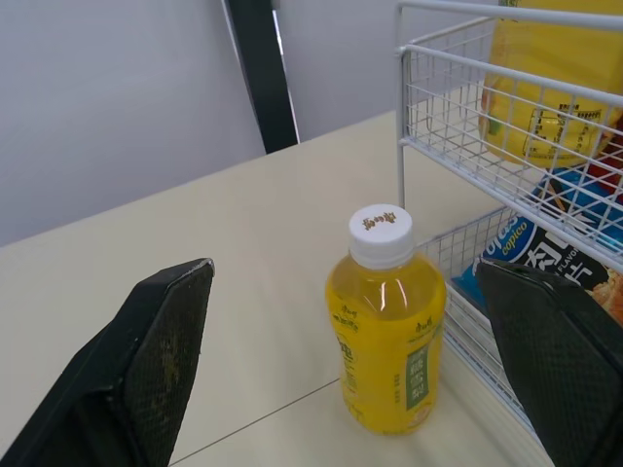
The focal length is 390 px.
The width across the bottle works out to 5.6cm.
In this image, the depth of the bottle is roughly 18.0cm.
